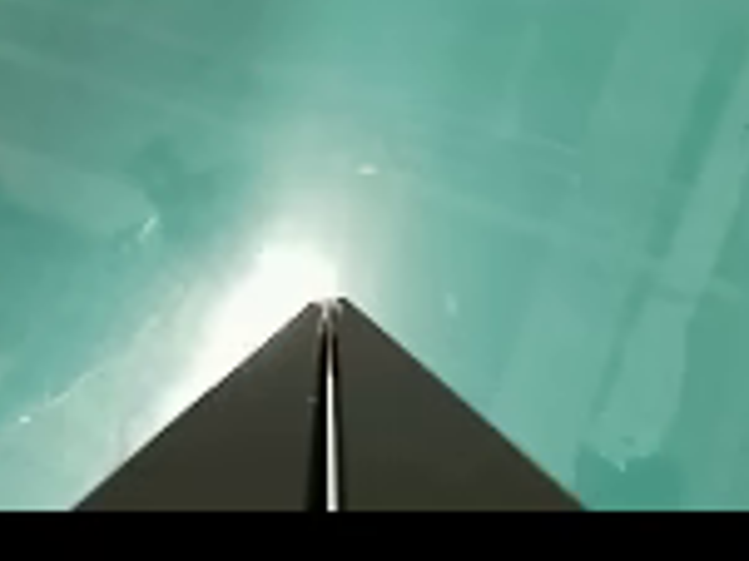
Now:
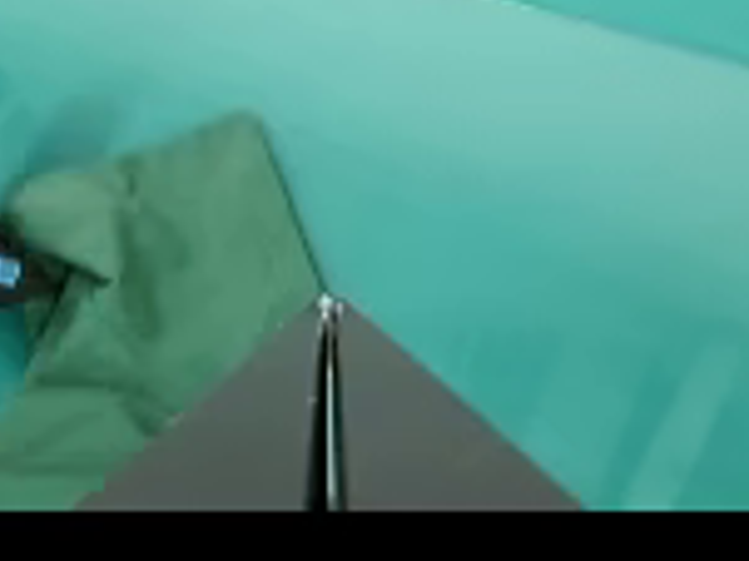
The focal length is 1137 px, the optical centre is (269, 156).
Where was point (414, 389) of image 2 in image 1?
on the gripper
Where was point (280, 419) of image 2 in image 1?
on the gripper
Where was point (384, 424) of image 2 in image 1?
on the gripper
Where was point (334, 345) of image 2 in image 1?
on the gripper
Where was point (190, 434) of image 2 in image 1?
on the gripper
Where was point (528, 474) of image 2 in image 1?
on the gripper
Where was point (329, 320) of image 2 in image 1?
on the gripper
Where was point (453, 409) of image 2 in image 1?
on the gripper
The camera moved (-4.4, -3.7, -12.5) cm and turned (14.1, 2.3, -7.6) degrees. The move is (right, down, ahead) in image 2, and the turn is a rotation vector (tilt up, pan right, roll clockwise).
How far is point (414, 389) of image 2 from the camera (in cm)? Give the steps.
Match in image 1: it moves with the camera, so can't triangulate
Depth by eye ≈ 13.2 cm
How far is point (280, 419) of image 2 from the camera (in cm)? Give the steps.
Match in image 1: it moves with the camera, so can't triangulate
Depth by eye ≈ 12.5 cm
